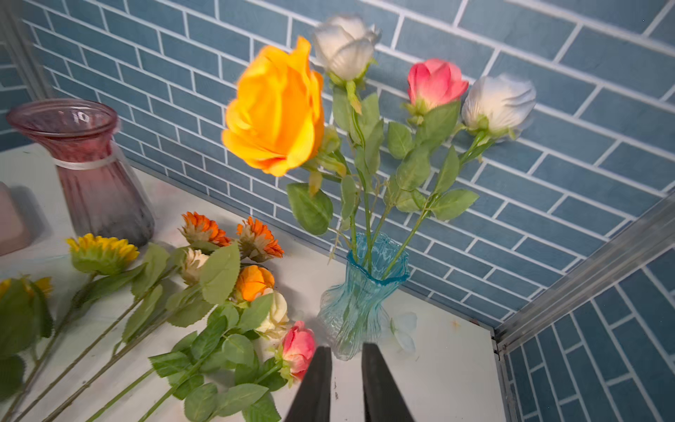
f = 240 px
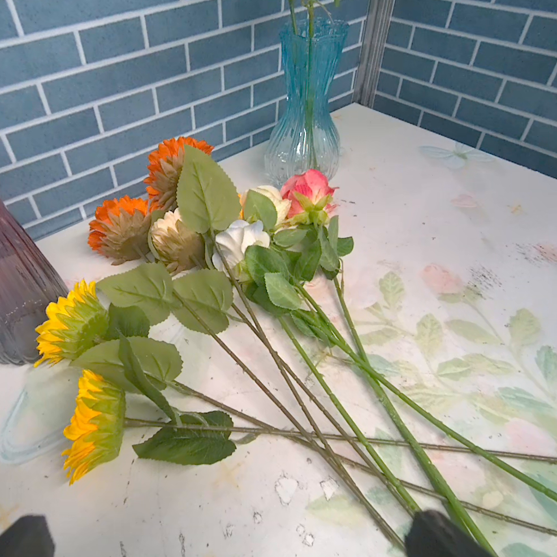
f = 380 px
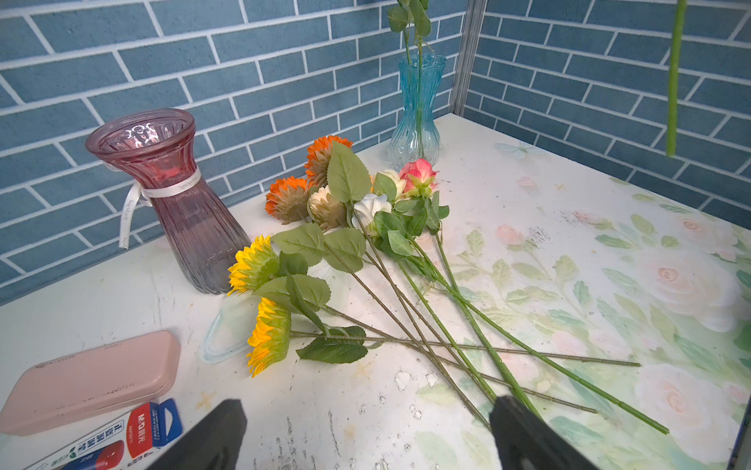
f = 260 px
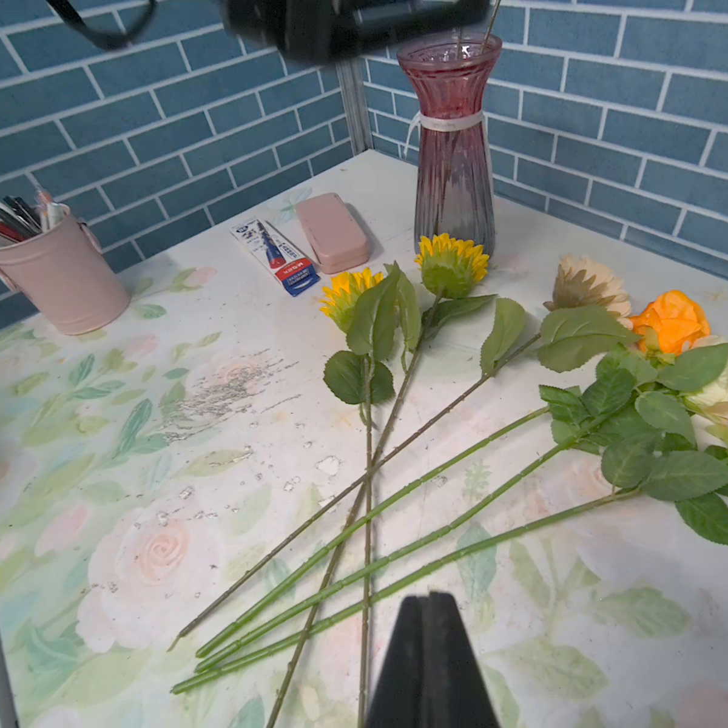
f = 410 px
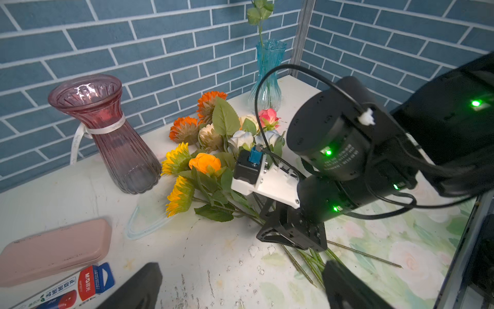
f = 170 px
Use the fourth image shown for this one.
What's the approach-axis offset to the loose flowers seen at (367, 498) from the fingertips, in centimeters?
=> 19.5 centimeters
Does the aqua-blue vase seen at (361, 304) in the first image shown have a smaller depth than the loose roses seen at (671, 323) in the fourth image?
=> yes
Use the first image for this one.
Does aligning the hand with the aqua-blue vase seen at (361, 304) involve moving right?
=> yes
